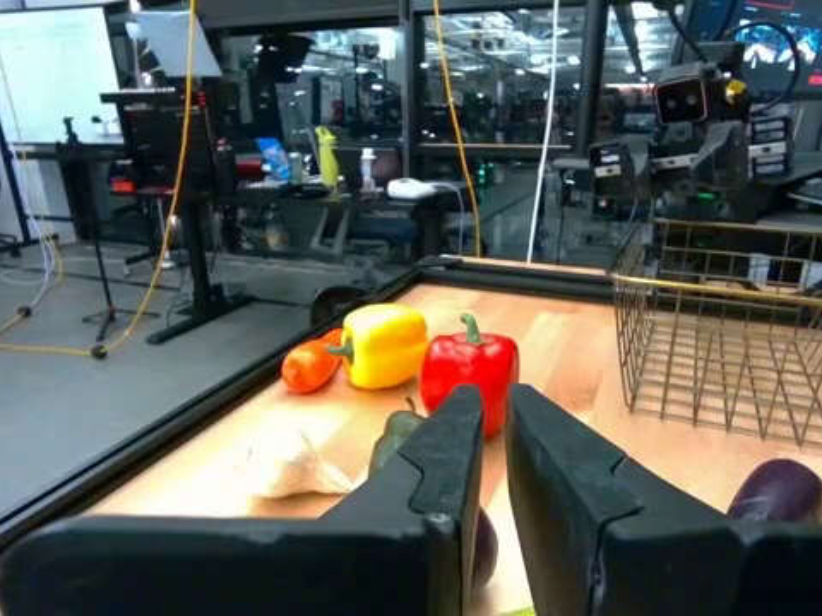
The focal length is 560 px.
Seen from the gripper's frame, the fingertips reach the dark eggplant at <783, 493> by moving 17 centimetres right, 14 centimetres down and 15 centimetres forward.
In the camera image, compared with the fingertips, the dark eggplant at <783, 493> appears lower.
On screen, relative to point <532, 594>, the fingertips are higher.
